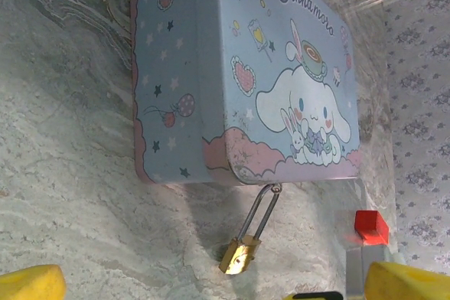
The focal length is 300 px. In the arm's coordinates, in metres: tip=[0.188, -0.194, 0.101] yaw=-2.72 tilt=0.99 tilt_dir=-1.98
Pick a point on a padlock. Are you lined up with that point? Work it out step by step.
Padlock: pixel (243, 246)
Spot straight below the gripper: (83, 254)
Error right in the image ≈ 0.105 m
Error up in the image ≈ -0.003 m
Image right, in the arm's axes = (cos(yaw), sin(yaw)) = (cos(-2.72), sin(-2.72)) = (-0.912, -0.409)
Image up, in the arm's axes = (-sin(yaw), cos(yaw)) = (0.409, -0.912)
Move = error right × image right + error up × image up = 0.105 × (-0.912, -0.409) + (-0.003) × (0.409, -0.912) = (-0.097, -0.040) m
New position = tip + move = (0.188, -0.194) + (-0.097, -0.040) = (0.091, -0.234) m
Length of the move = √((-0.097)² + (-0.040)²) = 0.105 m
Lined up (within 0.02 m)? 0.105 ≥ 0.02, so no
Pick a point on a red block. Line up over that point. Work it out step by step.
Red block: pixel (370, 226)
Spot straight below the gripper: (83, 254)
Error right in the image ≈ 0.401 m
Error up in the image ≈ 0.001 m
Image right, in the arm's axes = (cos(yaw), sin(yaw)) = (cos(-2.72), sin(-2.72)) = (-0.912, -0.409)
Image up, in the arm's axes = (-sin(yaw), cos(yaw)) = (0.409, -0.912)
Move = error right × image right + error up × image up = 0.401 × (-0.912, -0.409) + 0.001 × (0.409, -0.912) = (-0.365, -0.165) m
New position = tip + move = (0.188, -0.194) + (-0.365, -0.165) = (-0.177, -0.359) m
Length of the move = √((-0.365)² + (-0.165)²) = 0.401 m
Lined up before moving (within 0.02 m)? 0.401 ≥ 0.02, so no
